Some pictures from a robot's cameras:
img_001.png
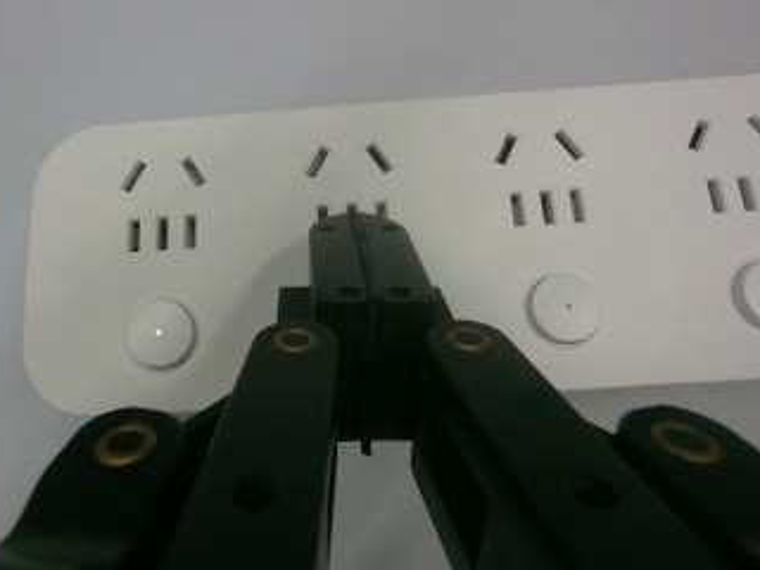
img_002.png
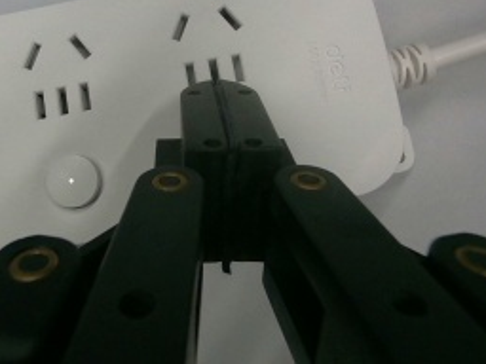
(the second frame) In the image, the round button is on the left.
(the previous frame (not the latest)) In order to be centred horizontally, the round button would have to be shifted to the right.
